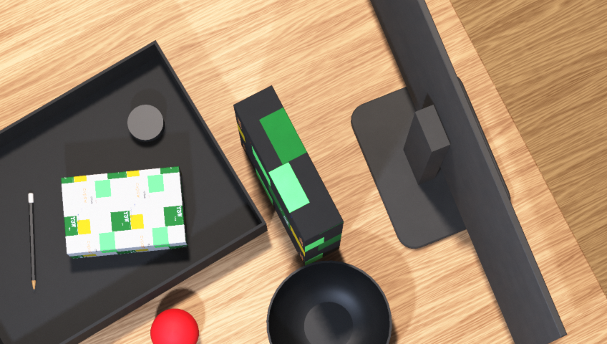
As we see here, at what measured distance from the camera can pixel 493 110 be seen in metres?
2.475

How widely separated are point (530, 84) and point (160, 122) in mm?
1155

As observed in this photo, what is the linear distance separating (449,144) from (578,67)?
1282 millimetres

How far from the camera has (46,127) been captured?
2469mm

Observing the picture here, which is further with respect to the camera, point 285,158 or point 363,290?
point 363,290

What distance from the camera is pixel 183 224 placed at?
7.828 feet

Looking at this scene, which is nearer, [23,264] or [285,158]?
[285,158]

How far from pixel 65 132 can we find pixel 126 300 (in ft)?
0.835

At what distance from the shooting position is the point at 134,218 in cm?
238.7

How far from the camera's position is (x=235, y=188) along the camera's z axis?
96.63 inches

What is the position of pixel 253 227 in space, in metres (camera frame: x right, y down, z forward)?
(-0.070, 0.078, 2.445)

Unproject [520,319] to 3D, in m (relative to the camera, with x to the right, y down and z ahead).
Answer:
(0.273, 0.186, 2.194)

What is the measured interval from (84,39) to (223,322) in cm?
45.1

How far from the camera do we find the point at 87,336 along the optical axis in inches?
94.79

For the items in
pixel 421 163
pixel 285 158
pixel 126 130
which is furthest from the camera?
pixel 126 130

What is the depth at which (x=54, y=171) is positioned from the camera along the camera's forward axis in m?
2.459

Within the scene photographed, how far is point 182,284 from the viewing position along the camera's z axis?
2435 mm
